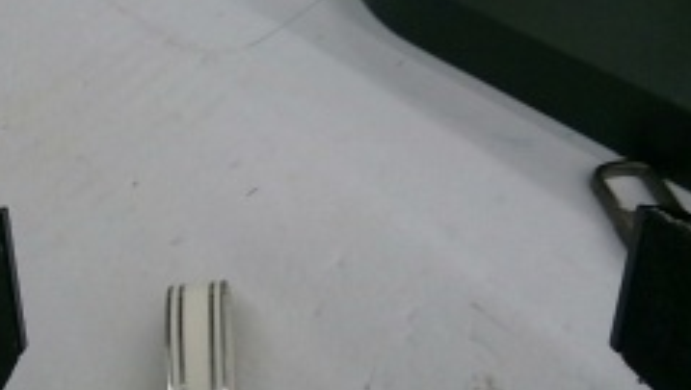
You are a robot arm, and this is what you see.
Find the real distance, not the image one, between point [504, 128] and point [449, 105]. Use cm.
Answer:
2.2 cm.
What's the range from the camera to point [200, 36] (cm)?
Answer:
27.8 cm.
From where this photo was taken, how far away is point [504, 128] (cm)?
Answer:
24.7 cm.
